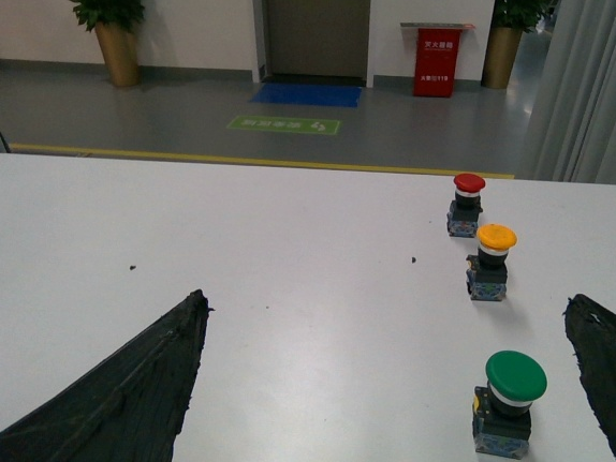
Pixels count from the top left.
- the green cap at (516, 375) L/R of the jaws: right
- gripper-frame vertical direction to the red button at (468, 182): down
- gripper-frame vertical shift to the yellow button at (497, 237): down 153 millimeters
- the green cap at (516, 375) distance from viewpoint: 263 millimeters
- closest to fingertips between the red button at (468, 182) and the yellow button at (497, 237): the yellow button
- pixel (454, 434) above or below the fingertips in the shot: below
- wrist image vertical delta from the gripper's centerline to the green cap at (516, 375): down 151 millimeters
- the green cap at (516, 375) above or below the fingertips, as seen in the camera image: below
